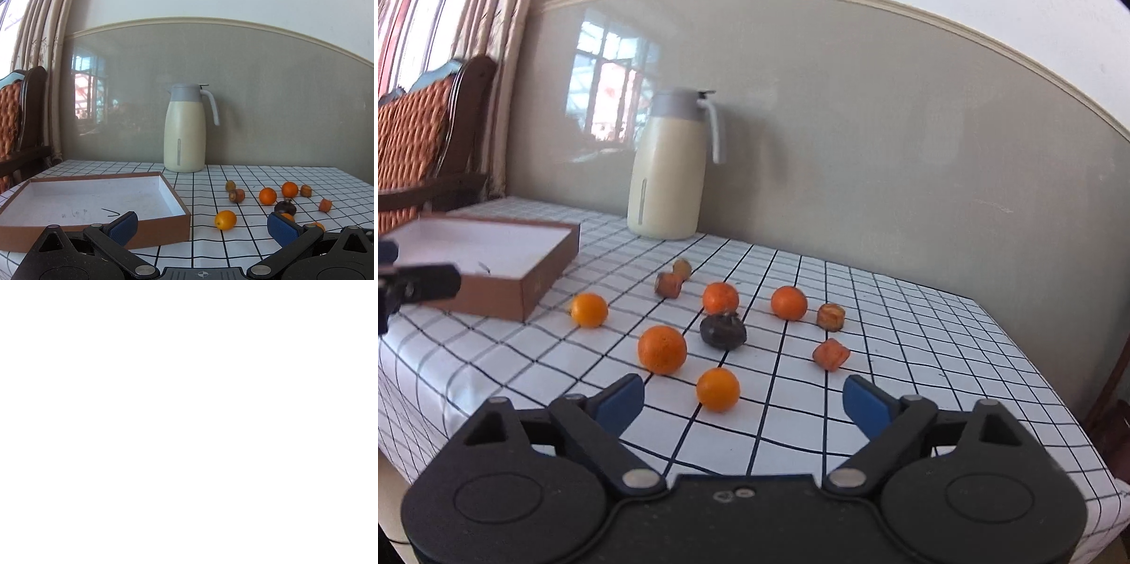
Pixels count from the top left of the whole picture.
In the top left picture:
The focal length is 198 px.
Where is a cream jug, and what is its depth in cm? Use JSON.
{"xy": [184, 131], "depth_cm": 58.6}
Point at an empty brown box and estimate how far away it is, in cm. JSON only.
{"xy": [164, 228], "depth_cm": 26.5}
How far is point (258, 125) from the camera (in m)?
0.735
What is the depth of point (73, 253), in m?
0.061
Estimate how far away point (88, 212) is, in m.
0.330
